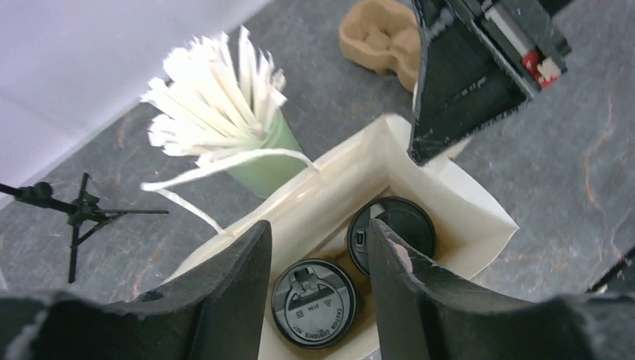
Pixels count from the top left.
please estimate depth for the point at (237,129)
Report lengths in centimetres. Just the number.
41
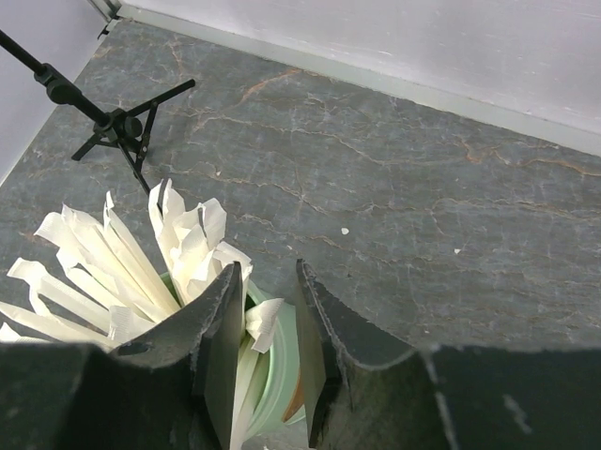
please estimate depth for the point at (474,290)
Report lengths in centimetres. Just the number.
34
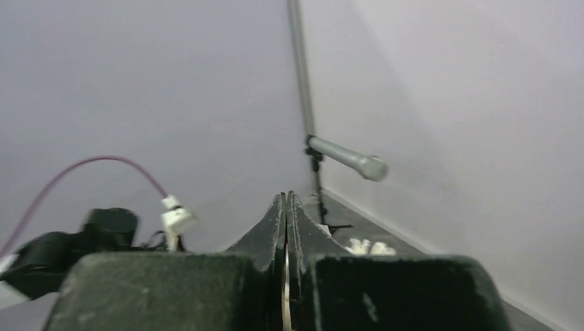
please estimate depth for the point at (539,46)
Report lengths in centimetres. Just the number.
48
